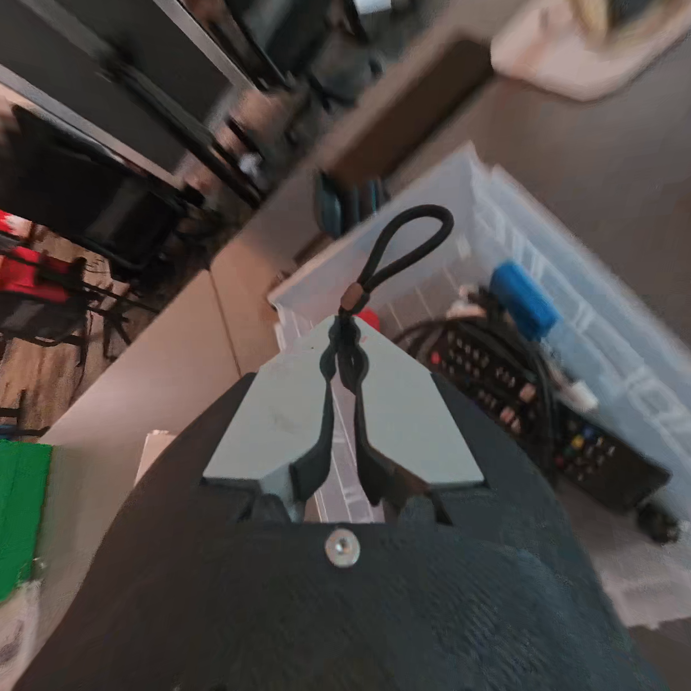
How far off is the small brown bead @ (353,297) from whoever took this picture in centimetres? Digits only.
13.6
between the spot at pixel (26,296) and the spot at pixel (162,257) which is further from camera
spot at pixel (162,257)
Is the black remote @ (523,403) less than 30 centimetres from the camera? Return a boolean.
True
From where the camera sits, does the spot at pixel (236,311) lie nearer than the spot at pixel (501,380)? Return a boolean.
False
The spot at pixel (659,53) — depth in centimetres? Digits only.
26.5
